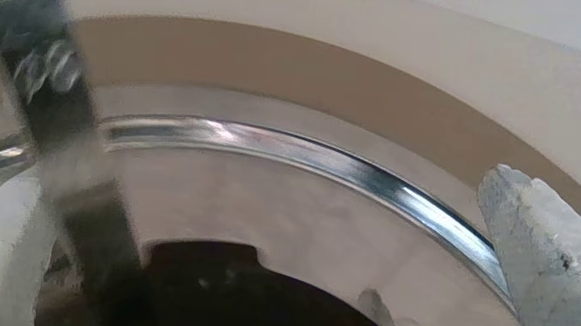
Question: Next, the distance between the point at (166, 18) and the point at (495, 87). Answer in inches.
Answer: 4.7 inches.

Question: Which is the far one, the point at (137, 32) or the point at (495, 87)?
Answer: The point at (495, 87).

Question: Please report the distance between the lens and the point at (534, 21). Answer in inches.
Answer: 9.1 inches.

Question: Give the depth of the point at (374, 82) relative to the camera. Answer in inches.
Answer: 7.6 inches.

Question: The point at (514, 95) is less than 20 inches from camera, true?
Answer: Yes.

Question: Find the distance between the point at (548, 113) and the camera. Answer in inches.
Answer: 8.3 inches.

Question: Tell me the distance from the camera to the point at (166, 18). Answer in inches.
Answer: 7.2 inches.

